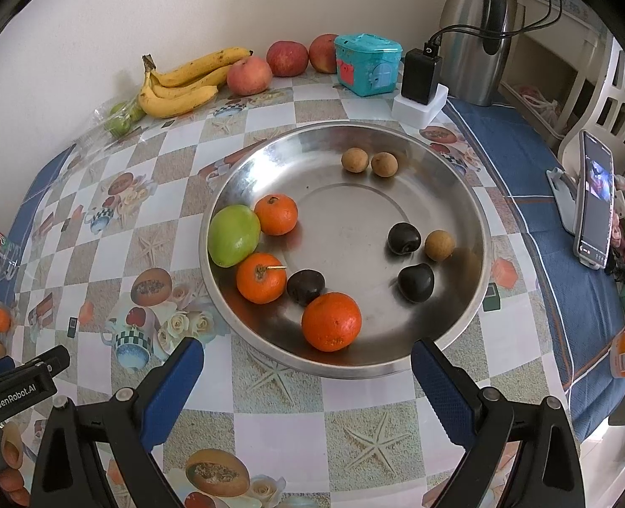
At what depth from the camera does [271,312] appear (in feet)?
0.611

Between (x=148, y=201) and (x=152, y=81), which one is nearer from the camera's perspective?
(x=148, y=201)

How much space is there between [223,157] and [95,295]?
22.1 cm

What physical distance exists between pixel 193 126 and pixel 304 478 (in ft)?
1.421

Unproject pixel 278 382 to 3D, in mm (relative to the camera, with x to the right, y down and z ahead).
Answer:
(-24, 91, 166)

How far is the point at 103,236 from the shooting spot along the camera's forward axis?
24.8cm

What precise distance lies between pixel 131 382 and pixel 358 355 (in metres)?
0.197

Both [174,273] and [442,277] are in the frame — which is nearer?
[442,277]

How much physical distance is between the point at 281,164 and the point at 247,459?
0.260m

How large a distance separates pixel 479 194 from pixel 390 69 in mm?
217

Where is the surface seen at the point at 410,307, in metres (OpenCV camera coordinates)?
(0.075, 0.040, 0.184)

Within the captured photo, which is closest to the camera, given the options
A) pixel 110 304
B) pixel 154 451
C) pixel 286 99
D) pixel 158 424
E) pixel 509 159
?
pixel 158 424

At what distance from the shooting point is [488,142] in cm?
27.1

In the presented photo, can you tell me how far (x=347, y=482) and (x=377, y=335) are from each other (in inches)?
4.43

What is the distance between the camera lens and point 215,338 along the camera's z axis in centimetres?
18.4

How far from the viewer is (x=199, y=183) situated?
0.263m

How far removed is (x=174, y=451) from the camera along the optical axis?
0.137 meters

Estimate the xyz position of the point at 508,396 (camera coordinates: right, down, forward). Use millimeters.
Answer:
(160, 111, 138)

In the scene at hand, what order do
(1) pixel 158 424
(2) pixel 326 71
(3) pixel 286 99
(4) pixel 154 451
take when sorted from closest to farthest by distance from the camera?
(1) pixel 158 424, (4) pixel 154 451, (3) pixel 286 99, (2) pixel 326 71

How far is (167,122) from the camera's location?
345 mm

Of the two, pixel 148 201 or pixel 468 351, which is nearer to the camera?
pixel 468 351

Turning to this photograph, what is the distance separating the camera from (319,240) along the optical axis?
0.217 meters

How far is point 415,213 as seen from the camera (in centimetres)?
22.1
